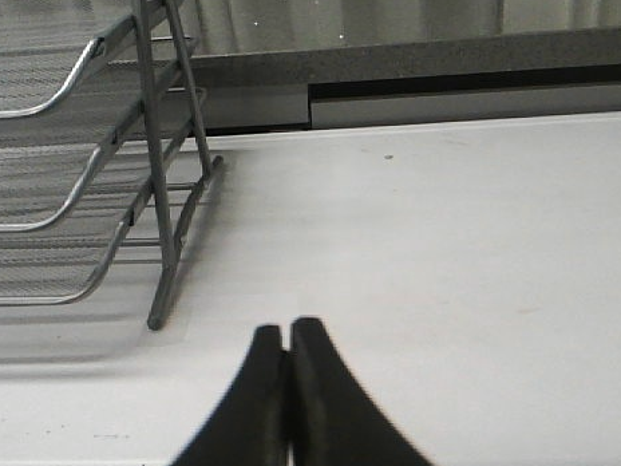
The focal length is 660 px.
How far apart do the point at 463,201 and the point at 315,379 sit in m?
0.504

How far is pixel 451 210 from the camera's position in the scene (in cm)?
56.3

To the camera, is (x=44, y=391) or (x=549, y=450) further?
(x=44, y=391)

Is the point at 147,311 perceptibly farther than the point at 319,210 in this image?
No

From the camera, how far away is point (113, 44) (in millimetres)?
396

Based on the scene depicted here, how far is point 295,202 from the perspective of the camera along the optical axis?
0.595m

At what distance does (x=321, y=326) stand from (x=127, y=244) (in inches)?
16.90

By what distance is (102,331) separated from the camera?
44.8 cm

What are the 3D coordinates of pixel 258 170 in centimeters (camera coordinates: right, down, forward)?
(-5.2, -6.3, 66.1)

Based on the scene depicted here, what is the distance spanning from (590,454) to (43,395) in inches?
11.88

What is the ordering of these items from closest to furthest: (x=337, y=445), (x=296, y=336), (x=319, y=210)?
(x=337, y=445) < (x=296, y=336) < (x=319, y=210)

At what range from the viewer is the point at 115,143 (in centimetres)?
40.7

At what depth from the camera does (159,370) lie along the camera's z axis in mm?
410

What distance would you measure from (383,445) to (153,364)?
360 mm

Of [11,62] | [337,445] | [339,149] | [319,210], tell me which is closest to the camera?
[337,445]

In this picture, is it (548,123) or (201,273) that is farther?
(548,123)

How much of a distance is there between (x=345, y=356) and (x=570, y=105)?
468 mm

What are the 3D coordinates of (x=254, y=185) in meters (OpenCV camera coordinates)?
(-0.054, -0.046, 0.634)

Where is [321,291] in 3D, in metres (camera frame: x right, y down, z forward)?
(0.008, 0.041, 0.473)

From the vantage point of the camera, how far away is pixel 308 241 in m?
0.535

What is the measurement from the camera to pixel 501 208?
56.2 centimetres

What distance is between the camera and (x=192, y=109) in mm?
591

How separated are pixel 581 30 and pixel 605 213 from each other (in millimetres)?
242
